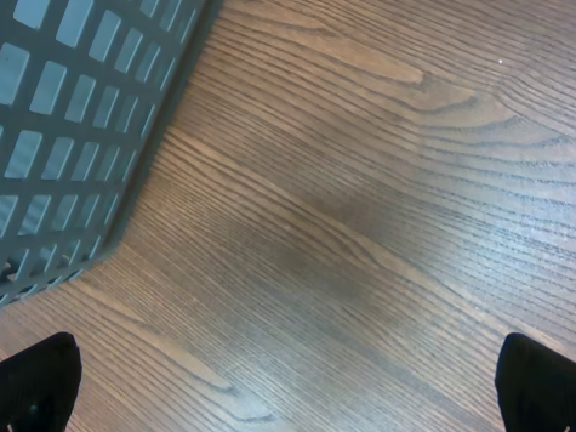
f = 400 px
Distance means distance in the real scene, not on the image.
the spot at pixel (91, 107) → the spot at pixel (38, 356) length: 0.178 meters.
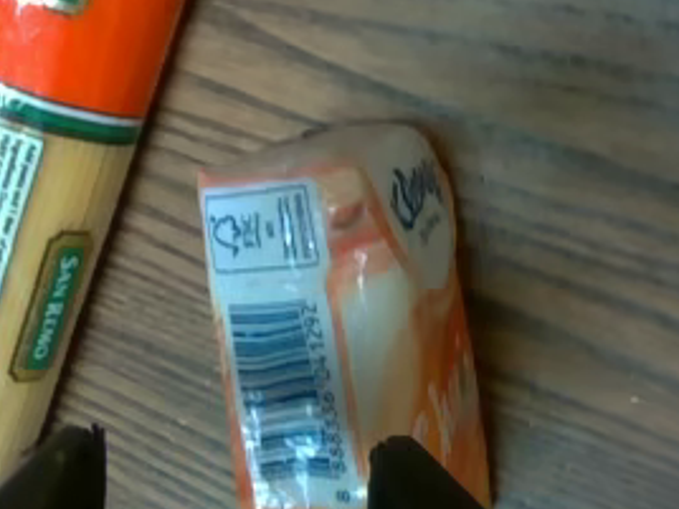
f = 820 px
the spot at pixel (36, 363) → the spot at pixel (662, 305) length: 0.117 meters.
